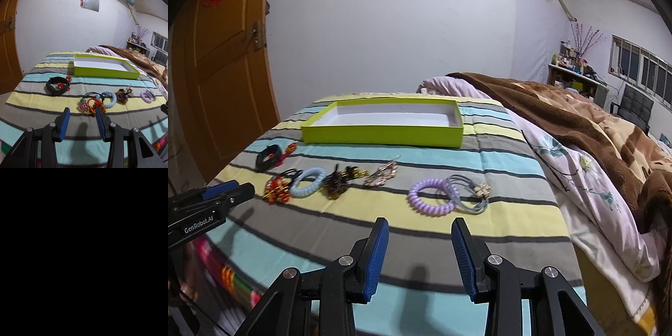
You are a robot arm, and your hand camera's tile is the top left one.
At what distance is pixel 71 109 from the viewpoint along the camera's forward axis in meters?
0.156

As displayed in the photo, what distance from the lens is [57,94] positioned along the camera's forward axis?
181 millimetres

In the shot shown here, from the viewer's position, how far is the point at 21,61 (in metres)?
0.937

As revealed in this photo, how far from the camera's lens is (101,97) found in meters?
0.196

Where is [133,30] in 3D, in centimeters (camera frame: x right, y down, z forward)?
(165.0, -181.1, 182.9)

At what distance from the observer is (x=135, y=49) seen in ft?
6.507

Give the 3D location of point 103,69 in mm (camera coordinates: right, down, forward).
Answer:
(64, -47, 254)

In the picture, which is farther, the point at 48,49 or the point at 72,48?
the point at 72,48

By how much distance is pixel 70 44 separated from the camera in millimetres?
1249

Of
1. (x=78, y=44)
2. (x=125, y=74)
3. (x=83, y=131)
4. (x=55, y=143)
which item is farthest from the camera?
(x=78, y=44)

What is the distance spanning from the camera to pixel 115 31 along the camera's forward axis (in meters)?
1.549

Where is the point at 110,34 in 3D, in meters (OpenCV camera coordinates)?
(0.614, -1.169, 1.530)

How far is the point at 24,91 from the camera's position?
0.585 ft

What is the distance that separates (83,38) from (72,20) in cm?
39.9

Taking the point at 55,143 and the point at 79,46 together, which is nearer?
the point at 55,143

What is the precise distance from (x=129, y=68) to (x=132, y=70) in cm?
2.8

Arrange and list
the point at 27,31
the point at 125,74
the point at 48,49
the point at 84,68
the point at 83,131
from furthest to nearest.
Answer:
the point at 48,49, the point at 27,31, the point at 125,74, the point at 84,68, the point at 83,131

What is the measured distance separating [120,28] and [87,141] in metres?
2.342

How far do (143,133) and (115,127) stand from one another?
119 millimetres

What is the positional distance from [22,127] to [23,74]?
1.297 metres

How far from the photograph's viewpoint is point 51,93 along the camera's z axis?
0.614ft

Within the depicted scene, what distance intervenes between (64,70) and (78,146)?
248mm

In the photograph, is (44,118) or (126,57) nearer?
(44,118)
